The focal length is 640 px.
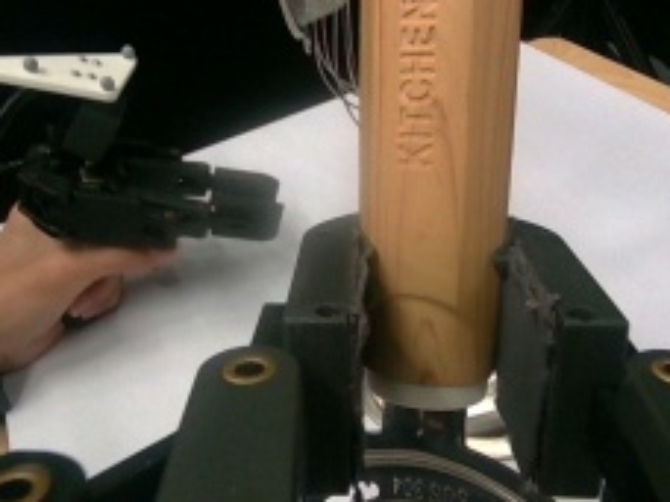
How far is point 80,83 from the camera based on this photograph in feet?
1.032

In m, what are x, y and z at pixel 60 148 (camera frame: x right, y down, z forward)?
(-0.142, -0.054, 0.337)

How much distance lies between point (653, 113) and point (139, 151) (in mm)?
376

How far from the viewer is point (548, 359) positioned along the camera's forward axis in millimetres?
75

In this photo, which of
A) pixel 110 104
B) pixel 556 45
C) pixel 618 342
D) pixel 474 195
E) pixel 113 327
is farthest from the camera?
pixel 556 45

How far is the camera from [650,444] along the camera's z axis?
6.3cm

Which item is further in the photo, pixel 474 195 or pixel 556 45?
pixel 556 45

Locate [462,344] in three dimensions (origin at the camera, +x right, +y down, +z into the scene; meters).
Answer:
(0.020, 0.014, 0.096)

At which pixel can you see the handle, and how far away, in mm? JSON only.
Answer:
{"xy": [439, 139], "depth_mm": 91}

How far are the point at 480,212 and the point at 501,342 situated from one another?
20 mm

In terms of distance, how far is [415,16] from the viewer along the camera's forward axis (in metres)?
0.089

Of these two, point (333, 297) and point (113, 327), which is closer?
point (333, 297)

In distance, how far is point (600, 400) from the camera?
73mm

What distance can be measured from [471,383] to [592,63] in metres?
0.560

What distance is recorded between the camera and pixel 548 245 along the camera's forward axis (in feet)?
0.306

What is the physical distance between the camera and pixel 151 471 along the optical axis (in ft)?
0.227

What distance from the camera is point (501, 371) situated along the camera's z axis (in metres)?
0.095

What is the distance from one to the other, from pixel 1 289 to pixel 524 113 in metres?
0.391
